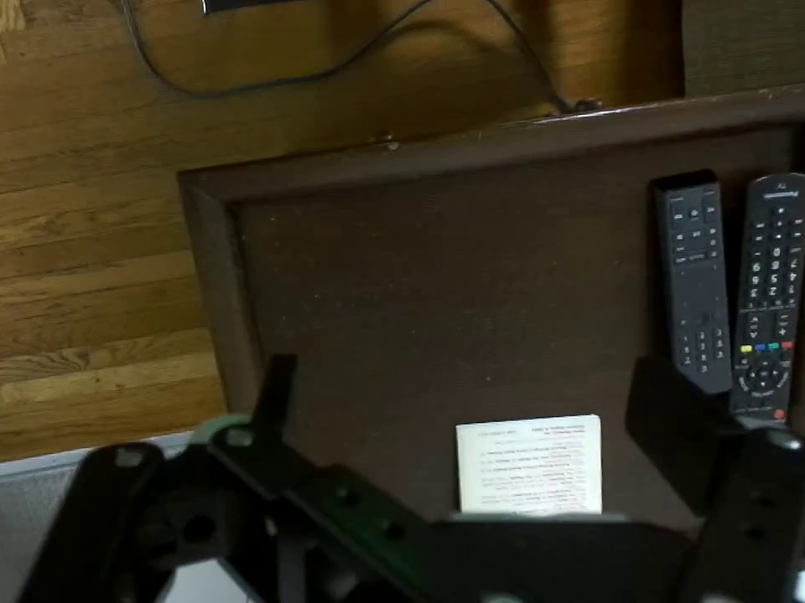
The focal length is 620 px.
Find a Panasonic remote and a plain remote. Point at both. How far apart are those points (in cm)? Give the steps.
Panasonic remote: pixel (771, 275), depth ~ 47.3 cm
Plain remote: pixel (698, 275), depth ~ 47.8 cm
Gap across the image ~ 5.3 cm
Depth gap = 47.8 - 47.3 = 0.5 cm
Total distance = sqrt(gap across the image**2 + depth gap**2) = sqrt(5.3**2 + 0.5**2) = 5.3 cm
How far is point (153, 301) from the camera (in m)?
1.171
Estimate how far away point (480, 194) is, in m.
0.481
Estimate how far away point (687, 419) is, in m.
0.133
